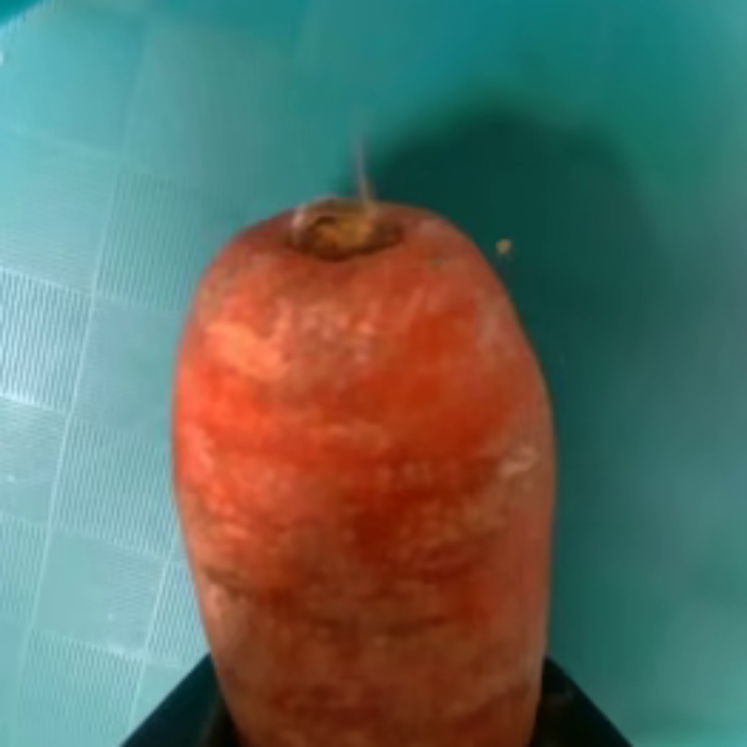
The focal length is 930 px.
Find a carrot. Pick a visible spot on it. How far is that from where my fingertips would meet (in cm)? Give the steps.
Where the fingertips would meet: pixel (375, 699), depth ≈ 9.5 cm
Carrot: pixel (360, 397), depth ≈ 6.5 cm
Ahead = object depth - fingertip depth = 6.5 - 9.5 = -3.0 cm
Right of the fingertips ≈ -0.1 cm
Down from the fingertips ≈ -3.2 cm
Total distance = sqrt(ahead^2 + right^2 + down^2) = sqrt((-3.0)^2 + (-0.1)^2 + (-3.2)^2) = 4.4 cm
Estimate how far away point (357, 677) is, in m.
0.071
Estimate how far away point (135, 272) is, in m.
0.086
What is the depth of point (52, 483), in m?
0.094
